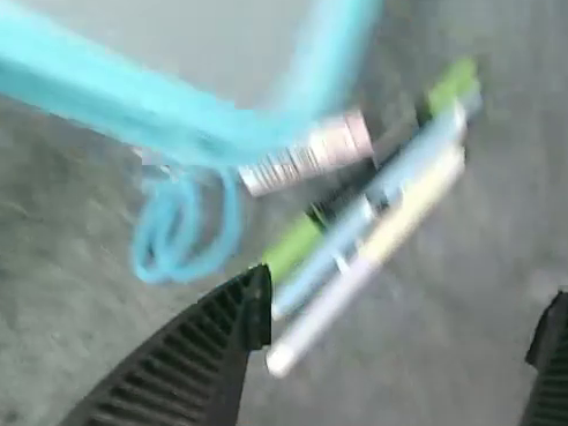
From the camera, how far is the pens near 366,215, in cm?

Around 24.4 centimetres

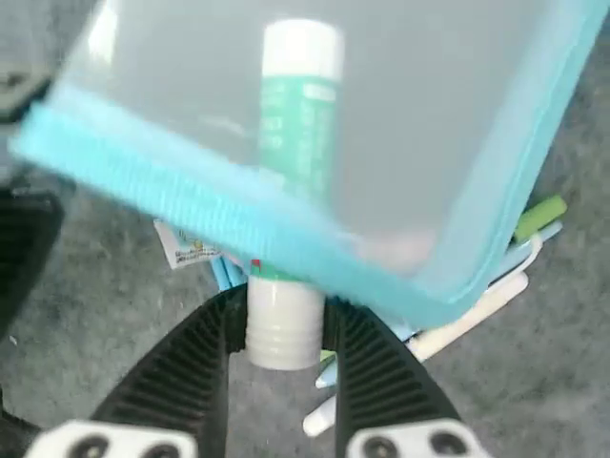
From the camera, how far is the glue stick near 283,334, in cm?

Around 11.6 centimetres

